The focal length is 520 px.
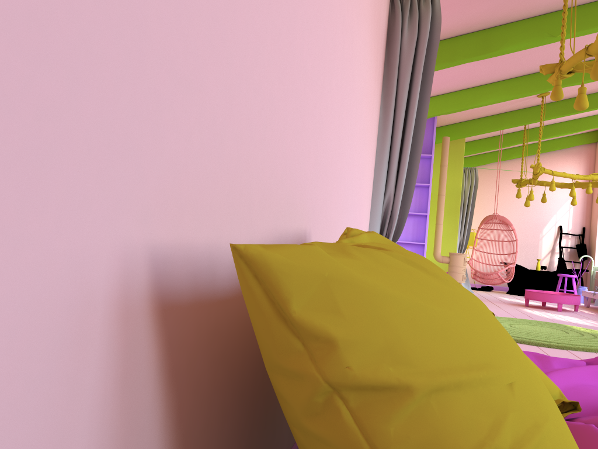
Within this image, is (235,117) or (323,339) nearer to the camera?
(323,339)

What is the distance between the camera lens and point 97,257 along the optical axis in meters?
0.56

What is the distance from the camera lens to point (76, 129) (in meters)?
0.51

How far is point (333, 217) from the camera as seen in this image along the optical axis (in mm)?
2124

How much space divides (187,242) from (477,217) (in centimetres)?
1335

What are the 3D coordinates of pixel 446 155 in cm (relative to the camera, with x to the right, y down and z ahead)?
(254, -129, 892)

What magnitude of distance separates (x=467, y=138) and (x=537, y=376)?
1077 centimetres

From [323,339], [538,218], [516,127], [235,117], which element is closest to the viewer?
[323,339]

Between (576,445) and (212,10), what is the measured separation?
0.89 metres

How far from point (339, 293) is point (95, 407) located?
12.2 inches

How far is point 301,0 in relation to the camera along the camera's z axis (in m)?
1.33

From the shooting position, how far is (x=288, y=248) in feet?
2.11

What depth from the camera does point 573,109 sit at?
8954 millimetres

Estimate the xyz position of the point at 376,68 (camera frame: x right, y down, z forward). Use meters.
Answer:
(0.50, -1.05, 3.37)

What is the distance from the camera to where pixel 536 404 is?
0.77 m

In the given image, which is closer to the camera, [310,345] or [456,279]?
[310,345]

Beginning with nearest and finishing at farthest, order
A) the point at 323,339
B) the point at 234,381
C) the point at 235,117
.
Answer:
1. the point at 323,339
2. the point at 235,117
3. the point at 234,381

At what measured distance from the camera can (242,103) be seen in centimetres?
96

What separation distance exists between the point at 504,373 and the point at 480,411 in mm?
90

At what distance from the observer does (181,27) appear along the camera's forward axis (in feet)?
2.31

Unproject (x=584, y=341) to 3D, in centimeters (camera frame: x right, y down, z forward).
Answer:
(279, 108, 505)

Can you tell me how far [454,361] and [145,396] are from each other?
0.41m

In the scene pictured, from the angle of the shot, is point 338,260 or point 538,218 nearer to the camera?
point 338,260
